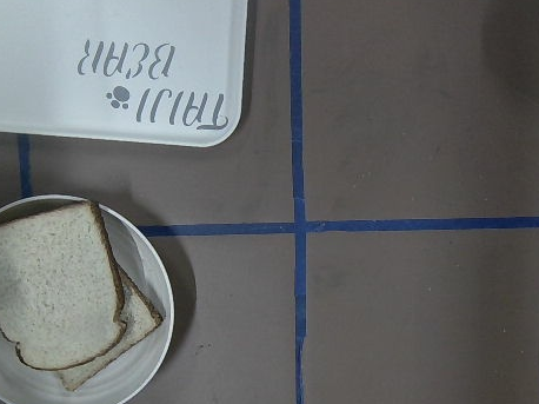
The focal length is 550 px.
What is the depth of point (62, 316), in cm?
47.1
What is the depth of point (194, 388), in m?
0.516
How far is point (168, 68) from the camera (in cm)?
47.5
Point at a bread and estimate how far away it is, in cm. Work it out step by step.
Pixel: (47, 267)
Endpoints: (28, 217), (72, 366)
Apparent span = sqrt((72 - 28)**2 + (366 - 217)**2) = 155 px
True span ~ 13.5 cm
Distance = focal length * true span / apparent span = 550 * 13.5 / 155 = 47.9 cm
